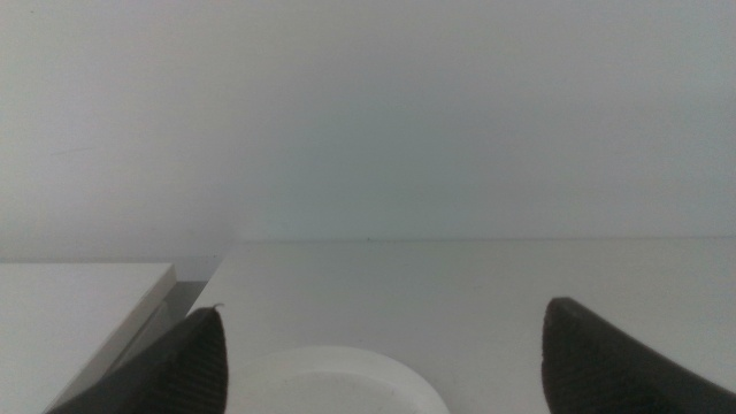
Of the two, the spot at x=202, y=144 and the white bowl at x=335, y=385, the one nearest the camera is the white bowl at x=335, y=385.
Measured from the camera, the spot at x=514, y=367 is 43.0 centimeters away.
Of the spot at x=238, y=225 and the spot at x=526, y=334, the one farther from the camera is the spot at x=238, y=225.
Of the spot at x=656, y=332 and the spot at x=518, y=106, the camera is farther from the spot at x=518, y=106.
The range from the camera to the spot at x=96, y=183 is 65.1 centimeters.
